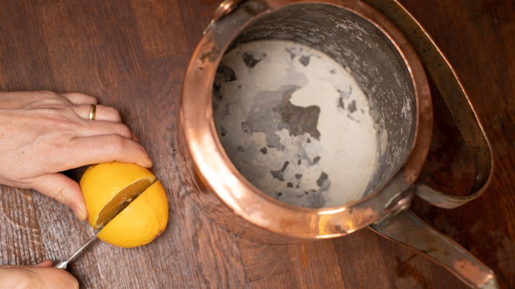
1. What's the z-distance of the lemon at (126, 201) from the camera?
Around 51.4 cm
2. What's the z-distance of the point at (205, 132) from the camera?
Around 44.5 cm
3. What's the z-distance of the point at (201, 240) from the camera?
Around 56.7 cm
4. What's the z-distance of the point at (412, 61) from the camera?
Around 46.4 cm
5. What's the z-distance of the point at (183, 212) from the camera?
Around 56.7 cm
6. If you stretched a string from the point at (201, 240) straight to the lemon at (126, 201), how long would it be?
Around 8.5 cm
